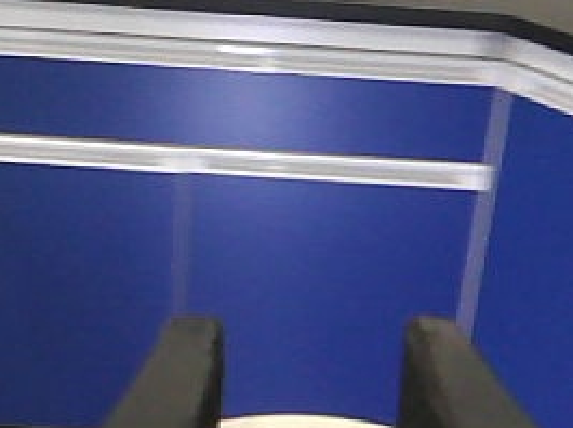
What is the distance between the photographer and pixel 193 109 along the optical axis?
1333mm

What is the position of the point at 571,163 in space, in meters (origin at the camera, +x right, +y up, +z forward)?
(0.336, 0.060, 1.237)

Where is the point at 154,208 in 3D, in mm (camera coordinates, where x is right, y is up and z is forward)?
(-173, 8, 1408)

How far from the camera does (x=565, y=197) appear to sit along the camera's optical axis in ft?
4.13

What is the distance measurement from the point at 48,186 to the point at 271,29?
14.69 inches

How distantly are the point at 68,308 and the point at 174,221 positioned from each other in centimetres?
21.2

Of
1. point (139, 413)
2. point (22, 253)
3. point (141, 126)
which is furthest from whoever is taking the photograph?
point (22, 253)

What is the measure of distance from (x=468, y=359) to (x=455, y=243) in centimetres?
131.0

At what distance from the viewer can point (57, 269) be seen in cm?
146.6

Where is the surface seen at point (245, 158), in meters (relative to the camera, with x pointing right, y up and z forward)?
(-0.051, 0.071, 1.365)

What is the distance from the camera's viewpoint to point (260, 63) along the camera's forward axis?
1.29m

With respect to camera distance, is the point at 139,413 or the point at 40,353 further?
the point at 40,353

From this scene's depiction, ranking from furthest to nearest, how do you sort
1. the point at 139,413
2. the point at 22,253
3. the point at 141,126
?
1. the point at 22,253
2. the point at 141,126
3. the point at 139,413

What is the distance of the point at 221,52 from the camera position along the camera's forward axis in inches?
50.86

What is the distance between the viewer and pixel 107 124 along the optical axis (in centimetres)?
135.1

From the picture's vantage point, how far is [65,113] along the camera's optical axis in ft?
4.42

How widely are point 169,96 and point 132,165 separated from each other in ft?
0.37

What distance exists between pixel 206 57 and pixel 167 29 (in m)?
0.06

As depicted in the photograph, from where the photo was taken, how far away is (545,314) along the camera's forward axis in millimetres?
1339

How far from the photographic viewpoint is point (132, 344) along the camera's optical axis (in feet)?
4.97

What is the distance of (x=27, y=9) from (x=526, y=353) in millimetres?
765

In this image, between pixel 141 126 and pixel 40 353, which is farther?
pixel 40 353

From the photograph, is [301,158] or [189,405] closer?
[189,405]
